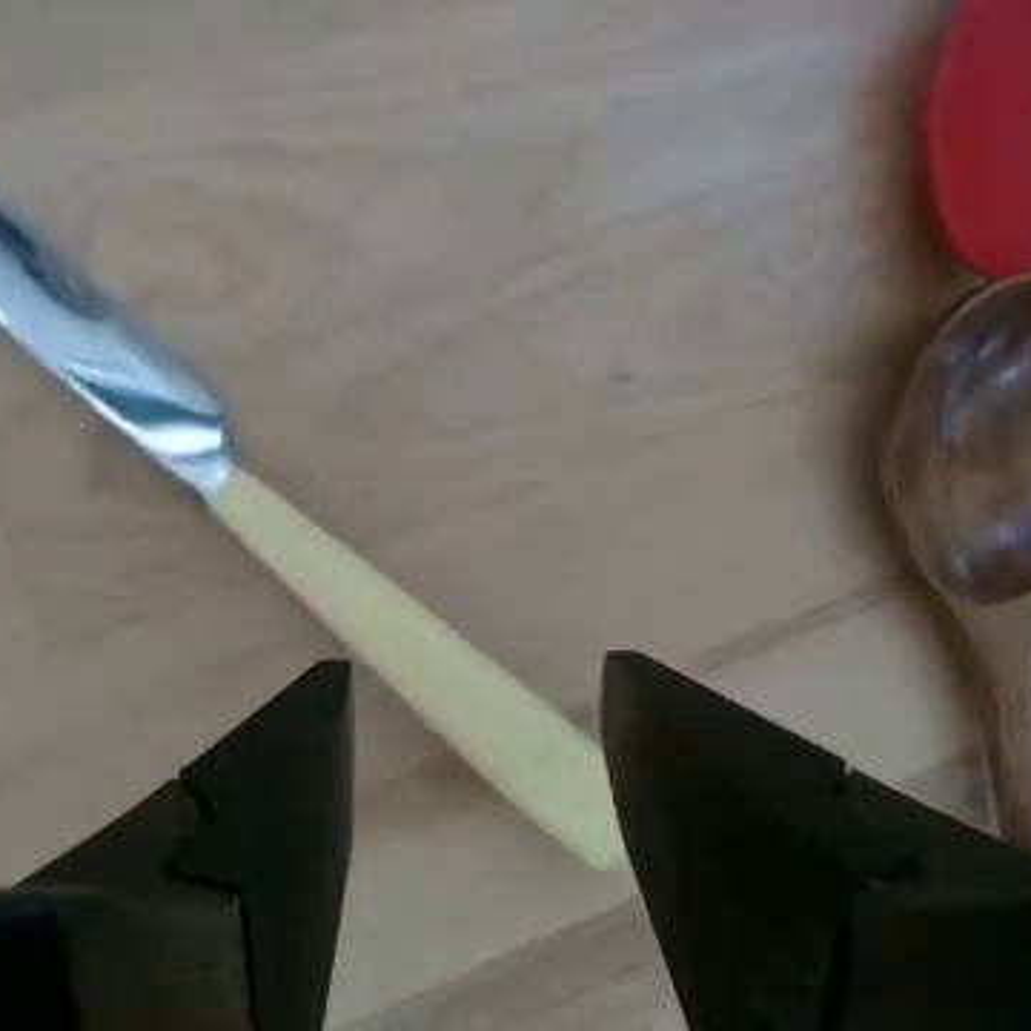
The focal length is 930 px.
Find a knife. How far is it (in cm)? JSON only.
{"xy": [107, 359], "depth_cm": 16.7}
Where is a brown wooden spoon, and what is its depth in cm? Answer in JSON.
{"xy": [998, 453], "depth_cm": 19.0}
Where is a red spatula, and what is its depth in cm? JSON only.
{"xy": [1018, 84], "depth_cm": 19.0}
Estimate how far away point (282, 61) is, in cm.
17.1
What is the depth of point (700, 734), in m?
0.081
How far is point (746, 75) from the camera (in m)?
0.190
